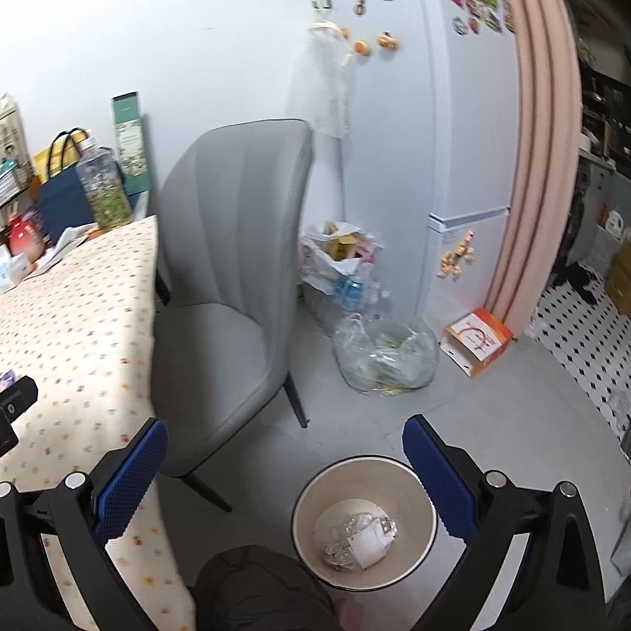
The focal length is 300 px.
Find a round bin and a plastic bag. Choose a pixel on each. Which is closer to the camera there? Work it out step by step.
Round bin: at (347, 487), depth ~ 56.3 cm
Plastic bag: at (385, 358), depth ~ 92.1 cm
Compare the depths: 56.3 < 92.1
Answer: round bin
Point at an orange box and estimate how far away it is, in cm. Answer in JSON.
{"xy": [479, 338], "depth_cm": 100.1}
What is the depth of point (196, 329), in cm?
74.2
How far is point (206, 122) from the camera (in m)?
0.81
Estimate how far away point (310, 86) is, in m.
0.79
